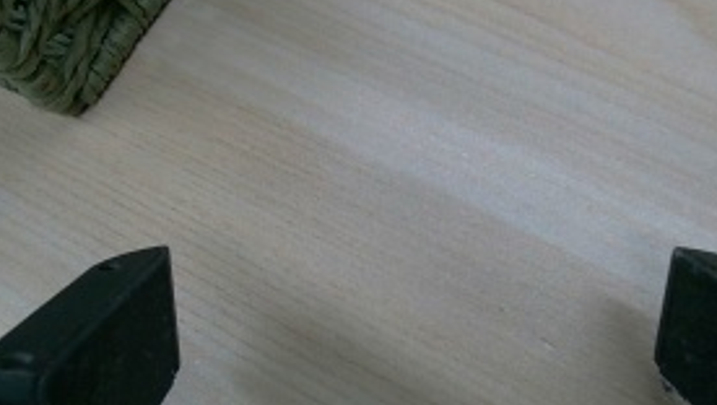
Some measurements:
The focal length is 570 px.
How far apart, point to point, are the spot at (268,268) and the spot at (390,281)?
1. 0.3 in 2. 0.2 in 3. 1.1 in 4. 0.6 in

3

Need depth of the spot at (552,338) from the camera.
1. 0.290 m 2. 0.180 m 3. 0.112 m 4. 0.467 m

3

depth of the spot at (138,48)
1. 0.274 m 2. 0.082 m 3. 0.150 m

3

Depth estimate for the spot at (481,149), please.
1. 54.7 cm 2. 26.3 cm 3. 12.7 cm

3

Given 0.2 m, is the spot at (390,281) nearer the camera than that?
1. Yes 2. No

1

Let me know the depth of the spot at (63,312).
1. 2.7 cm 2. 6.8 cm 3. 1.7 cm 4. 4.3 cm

2

